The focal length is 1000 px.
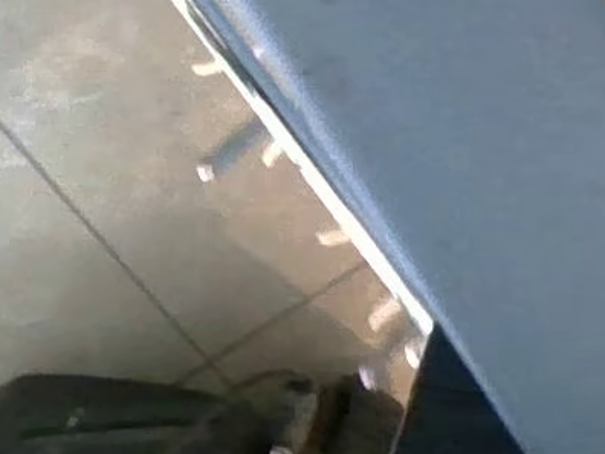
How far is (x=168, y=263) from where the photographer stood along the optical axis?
2.787 feet

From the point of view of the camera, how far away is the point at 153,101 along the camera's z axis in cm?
78.3

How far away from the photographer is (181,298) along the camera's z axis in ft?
2.83

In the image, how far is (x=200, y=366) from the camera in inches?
34.93

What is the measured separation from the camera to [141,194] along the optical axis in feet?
2.70

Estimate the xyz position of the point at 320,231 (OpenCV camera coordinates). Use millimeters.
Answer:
(17, 3, 828)

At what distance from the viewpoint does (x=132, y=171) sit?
0.82 metres

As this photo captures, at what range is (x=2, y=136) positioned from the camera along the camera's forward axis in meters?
0.83

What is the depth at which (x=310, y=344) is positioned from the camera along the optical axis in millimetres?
854

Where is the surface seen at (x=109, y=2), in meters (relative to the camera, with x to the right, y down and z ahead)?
(-0.131, -0.160, 0.757)

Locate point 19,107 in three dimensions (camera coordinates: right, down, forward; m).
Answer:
(-0.201, -0.090, 0.812)

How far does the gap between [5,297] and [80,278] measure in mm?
67

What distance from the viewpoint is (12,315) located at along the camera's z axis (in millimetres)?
904
